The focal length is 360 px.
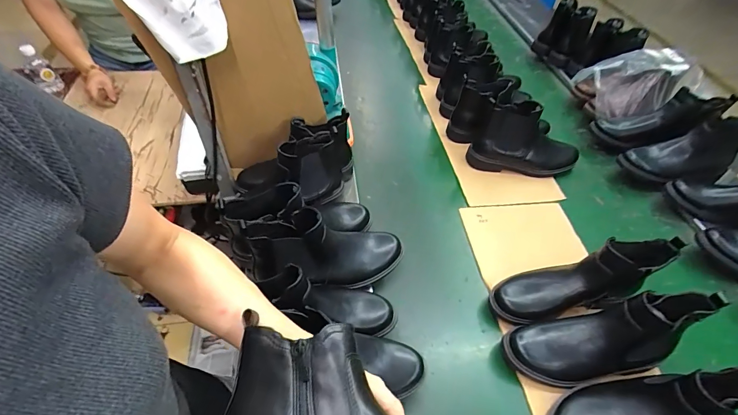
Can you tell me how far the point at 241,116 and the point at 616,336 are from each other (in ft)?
2.493

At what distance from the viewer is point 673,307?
1.744ft

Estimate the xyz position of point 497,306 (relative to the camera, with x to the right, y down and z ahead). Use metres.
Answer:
(0.235, 0.180, 0.650)

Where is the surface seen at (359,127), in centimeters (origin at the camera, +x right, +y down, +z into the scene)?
(-2.8, -24.4, 108.7)

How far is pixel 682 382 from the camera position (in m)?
0.482

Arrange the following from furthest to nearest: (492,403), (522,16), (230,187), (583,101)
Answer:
(522,16) > (583,101) > (230,187) > (492,403)

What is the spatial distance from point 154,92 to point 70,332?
1.204m

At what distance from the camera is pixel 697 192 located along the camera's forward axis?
0.810m

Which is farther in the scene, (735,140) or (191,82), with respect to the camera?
(735,140)

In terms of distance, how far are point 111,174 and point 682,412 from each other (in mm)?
696

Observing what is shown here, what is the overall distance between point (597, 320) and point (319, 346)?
47.8 cm

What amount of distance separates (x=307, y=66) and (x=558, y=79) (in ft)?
3.172

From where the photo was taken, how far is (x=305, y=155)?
658 mm

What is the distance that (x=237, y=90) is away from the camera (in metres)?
0.670

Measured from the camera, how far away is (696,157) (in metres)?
0.878

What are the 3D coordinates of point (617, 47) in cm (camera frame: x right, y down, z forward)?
(74.9, -48.3, 107.7)

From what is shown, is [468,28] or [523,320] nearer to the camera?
[523,320]

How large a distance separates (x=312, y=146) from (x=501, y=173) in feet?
1.677

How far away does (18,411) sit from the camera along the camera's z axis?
0.510 feet

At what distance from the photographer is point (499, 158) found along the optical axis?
35.65 inches

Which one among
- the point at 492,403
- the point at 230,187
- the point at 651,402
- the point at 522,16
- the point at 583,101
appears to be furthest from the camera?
the point at 522,16

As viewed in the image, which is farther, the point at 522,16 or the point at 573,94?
the point at 522,16

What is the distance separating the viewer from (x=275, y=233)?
21.46 inches
